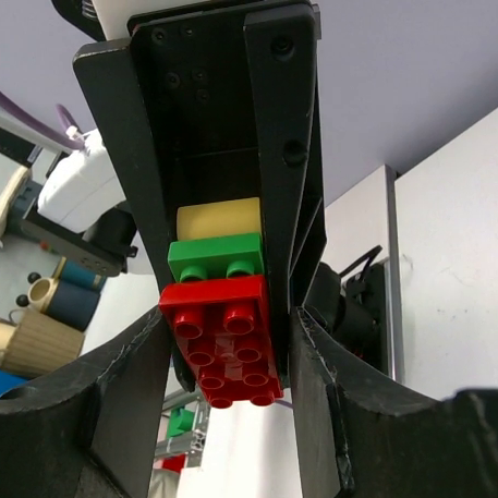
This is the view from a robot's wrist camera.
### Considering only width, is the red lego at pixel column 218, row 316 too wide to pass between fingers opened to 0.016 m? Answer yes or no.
Yes.

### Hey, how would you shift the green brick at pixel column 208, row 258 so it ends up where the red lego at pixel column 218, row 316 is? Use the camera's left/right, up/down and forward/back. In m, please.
Right 0.004 m; down 0.018 m; back 0.008 m.

